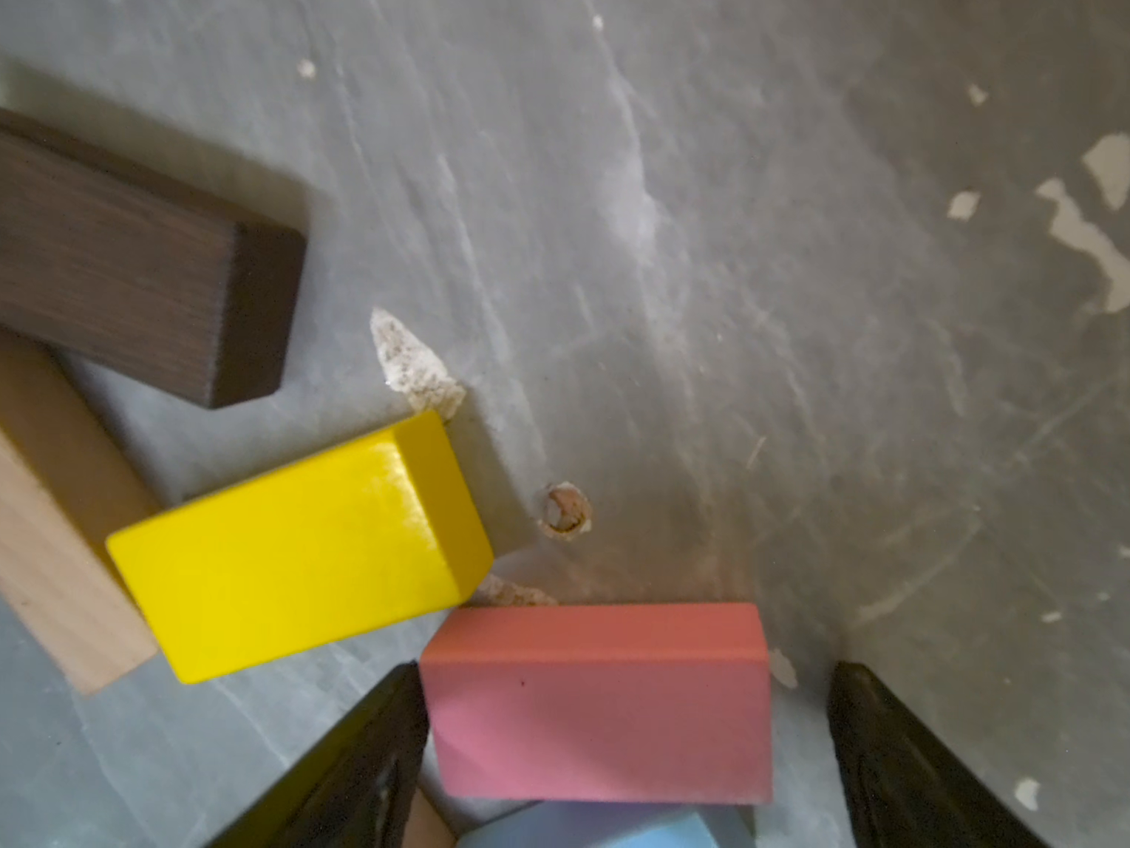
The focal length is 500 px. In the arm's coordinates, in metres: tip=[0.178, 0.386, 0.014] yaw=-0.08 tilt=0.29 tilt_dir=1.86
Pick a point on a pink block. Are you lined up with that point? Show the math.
Pink block: pixel (601, 702)
Where the gripper would land: (622, 692)
Offset right in the picture ≈ -0.002 m
Offset up in the picture ≈ 0.005 m (as if seen from straight overhead; perspective puts the point's pixel below the landing spot)
Picture right, in the arm's axes = (cos(yaw), sin(yaw)) = (cos(-0.08), sin(-0.08)) = (0.997, -0.080)
Picture up, in the arm's axes = (-sin(yaw), cos(yaw)) = (0.080, 0.997)
Move = offset right * picture right + offset up * picture up = -0.002 * (0.997, -0.080) + 0.005 * (0.080, 0.997) = (-0.002, 0.005) m
New position = tip + move = (0.178, 0.386) + (-0.002, 0.005) = (0.176, 0.391) m
Length of the move = sqrt((-0.002)^2 + 0.005^2) = 0.005 m
Lined up (within 0.02 m)? 0.005 < 0.02, so yes
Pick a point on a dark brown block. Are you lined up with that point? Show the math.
Dark brown block: pixel (86, 253)
Where the gripper would land: (622, 692)
Offset right in the picture ≈ -0.082 m
Offset up in the picture ≈ 0.074 m
Picture right, in the arm's axes = (cos(yaw), sin(yaw)) = (cos(-0.08), sin(-0.08)) = (0.997, -0.080)
Picture up, in the arm's axes = (-sin(yaw), cos(yaw)) = (0.080, 0.997)
Move = offset right * picture right + offset up * picture up = -0.082 * (0.997, -0.080) + 0.074 * (0.080, 0.997) = (-0.076, 0.080) m
New position = tip + move = (0.178, 0.386) + (-0.076, 0.080) = (0.102, 0.466) m
Length of the move = sqrt((-0.076)^2 + 0.080^2) = 0.110 m
Lined up (within 0.02 m)? 0.110 >= 0.02, so no
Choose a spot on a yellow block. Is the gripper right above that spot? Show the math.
Yellow block: pixel (301, 551)
Where the gripper would land: (622, 692)
Offset right in the picture ≈ -0.052 m
Offset up in the picture ≈ 0.029 m
Picture right, in the arm's axes = (cos(yaw), sin(yaw)) = (cos(-0.08), sin(-0.08)) = (0.997, -0.080)
Picture up, in the arm's axes = (-sin(yaw), cos(yaw)) = (0.080, 0.997)
Move = offset right * picture right + offset up * picture up = -0.052 * (0.997, -0.080) + 0.029 * (0.080, 0.997) = (-0.050, 0.033) m
New position = tip + move = (0.178, 0.386) + (-0.050, 0.033) = (0.128, 0.419) m
Length of the move = sqrt((-0.050)^2 + 0.033^2) = 0.060 m
Lined up (within 0.02 m)? 0.060 >= 0.02, so no
